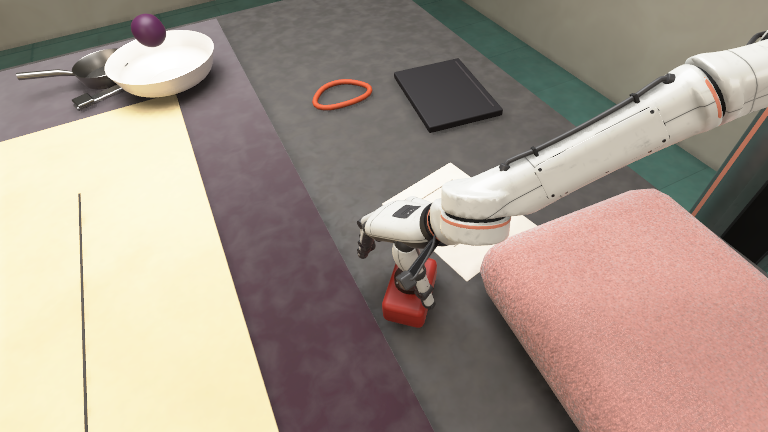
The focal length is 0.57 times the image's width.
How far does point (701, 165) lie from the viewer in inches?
83.17

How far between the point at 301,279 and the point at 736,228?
3.501ft

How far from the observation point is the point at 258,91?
4.544 feet

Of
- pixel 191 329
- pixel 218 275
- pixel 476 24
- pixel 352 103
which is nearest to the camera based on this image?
pixel 191 329

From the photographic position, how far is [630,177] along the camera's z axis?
1.059 metres

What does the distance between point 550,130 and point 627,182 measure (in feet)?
0.797

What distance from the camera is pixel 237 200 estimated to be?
104.9cm

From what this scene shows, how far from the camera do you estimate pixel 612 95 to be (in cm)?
246.3

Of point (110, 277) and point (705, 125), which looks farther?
point (110, 277)

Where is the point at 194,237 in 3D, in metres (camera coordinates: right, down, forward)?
(-0.416, 0.047, 0.972)

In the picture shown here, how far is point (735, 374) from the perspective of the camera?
2.029ft

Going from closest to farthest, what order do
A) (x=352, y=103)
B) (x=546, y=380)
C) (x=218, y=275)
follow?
(x=546, y=380) → (x=218, y=275) → (x=352, y=103)

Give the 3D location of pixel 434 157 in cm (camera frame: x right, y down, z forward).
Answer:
(13.0, -15.1, 114.1)

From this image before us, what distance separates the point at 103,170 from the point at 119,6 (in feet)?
9.841

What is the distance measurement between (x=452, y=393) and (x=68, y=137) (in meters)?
1.225

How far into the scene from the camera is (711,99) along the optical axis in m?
0.460

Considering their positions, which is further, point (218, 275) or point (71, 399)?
point (218, 275)

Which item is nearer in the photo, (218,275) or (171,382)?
(171,382)

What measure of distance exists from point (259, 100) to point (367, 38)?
19.42 inches

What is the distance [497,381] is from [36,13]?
4037 millimetres

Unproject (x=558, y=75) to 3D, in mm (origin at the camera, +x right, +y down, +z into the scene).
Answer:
(1053, -848, 2675)

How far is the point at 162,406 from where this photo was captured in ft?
2.408

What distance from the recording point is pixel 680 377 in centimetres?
61.9
